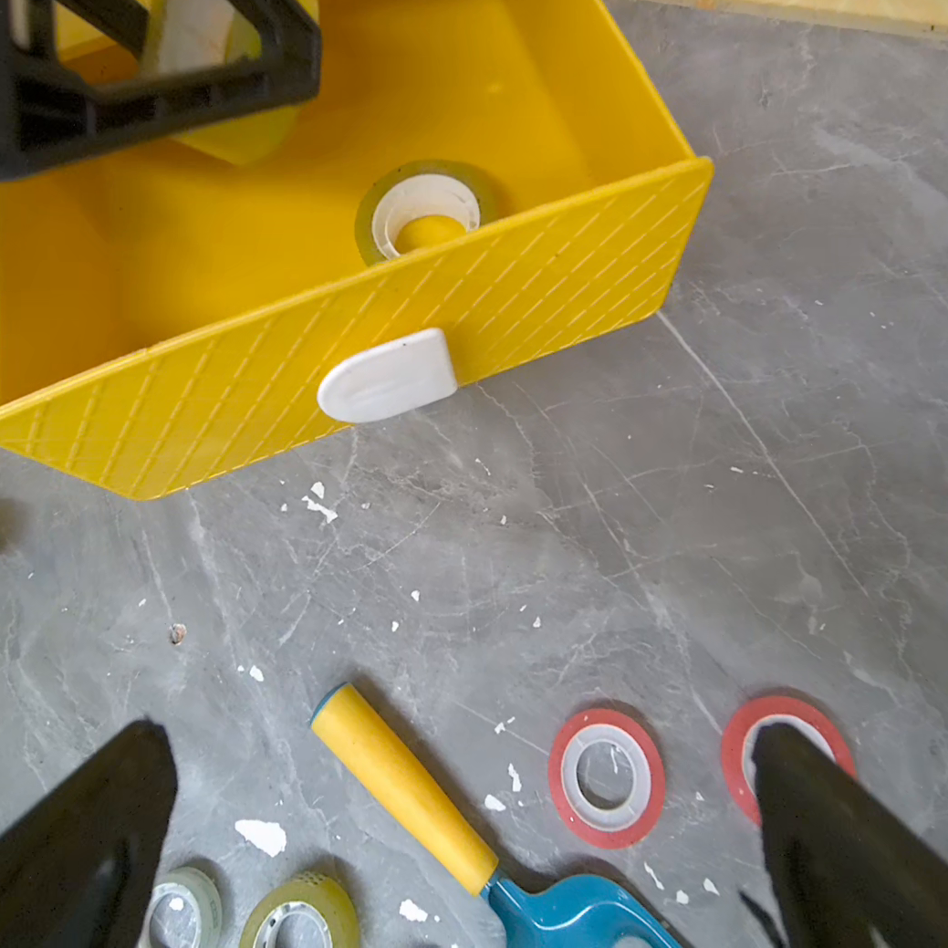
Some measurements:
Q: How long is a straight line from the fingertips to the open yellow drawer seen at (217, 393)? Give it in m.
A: 0.100 meters
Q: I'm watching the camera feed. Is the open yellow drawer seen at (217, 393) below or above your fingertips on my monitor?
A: above
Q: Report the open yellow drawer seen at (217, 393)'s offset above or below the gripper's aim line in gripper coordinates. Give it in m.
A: up 0.020 meters
